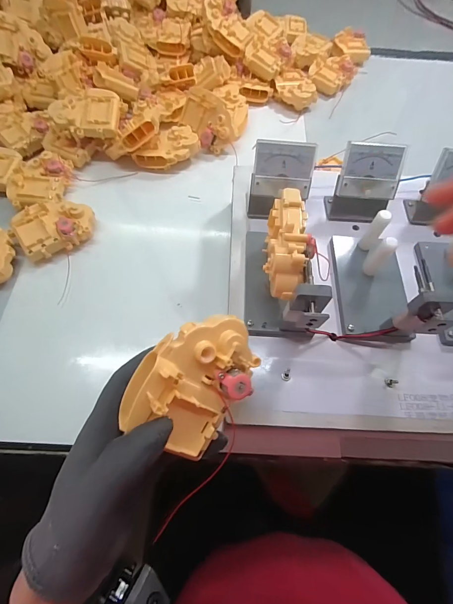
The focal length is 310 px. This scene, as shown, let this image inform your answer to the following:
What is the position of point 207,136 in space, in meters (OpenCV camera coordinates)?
(-0.029, -0.260, 0.492)

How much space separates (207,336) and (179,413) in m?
0.052

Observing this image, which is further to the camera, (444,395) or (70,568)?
(444,395)

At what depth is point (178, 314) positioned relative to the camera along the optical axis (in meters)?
0.391

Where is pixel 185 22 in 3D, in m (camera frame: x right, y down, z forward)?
(-0.076, -0.520, 0.582)

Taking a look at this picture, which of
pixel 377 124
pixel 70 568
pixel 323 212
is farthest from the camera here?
pixel 377 124

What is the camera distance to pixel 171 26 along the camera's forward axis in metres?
0.566

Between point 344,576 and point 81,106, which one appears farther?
point 81,106

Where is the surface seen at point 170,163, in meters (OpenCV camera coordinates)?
(-0.085, -0.212, 0.479)

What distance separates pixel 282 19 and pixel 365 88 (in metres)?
0.231

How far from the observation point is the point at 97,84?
51.0 cm

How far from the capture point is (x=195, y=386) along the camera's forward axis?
0.676 ft

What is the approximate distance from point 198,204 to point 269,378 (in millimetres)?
293

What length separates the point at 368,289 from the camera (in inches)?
12.87

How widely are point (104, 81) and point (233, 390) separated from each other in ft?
1.766

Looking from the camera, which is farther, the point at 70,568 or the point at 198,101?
the point at 198,101

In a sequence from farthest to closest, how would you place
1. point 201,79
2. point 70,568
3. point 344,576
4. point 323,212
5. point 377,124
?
point 377,124 > point 201,79 > point 323,212 > point 344,576 > point 70,568

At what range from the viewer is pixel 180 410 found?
20.2cm

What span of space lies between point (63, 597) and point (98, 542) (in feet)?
0.122

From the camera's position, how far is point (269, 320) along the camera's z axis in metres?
0.304

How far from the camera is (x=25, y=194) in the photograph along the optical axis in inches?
16.57

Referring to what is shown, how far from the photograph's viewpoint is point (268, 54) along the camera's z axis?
1.810 ft

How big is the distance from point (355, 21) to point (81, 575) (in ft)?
3.788
